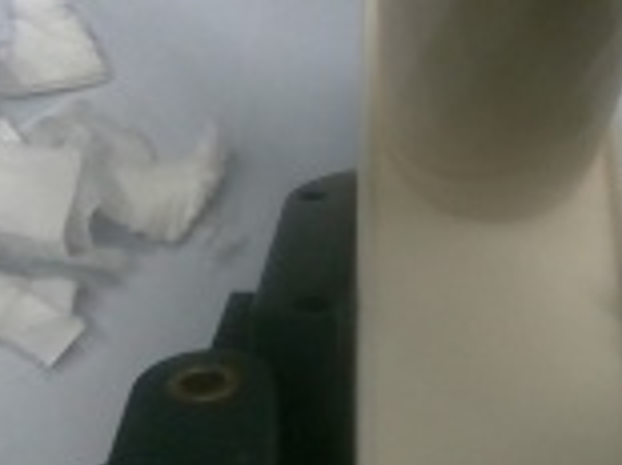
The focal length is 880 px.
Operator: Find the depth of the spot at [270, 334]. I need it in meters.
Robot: about 0.080 m
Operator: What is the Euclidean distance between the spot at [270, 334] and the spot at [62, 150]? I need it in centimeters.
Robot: about 11.1 cm
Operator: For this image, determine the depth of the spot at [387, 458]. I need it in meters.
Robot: about 0.078 m
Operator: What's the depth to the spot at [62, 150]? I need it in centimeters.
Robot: about 17.8 cm
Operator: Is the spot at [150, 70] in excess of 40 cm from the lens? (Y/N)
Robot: N
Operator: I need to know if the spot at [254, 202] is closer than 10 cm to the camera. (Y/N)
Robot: N
